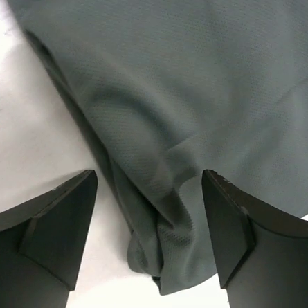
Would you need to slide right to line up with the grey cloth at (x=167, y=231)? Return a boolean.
True
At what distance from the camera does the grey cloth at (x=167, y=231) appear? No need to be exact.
16 cm.
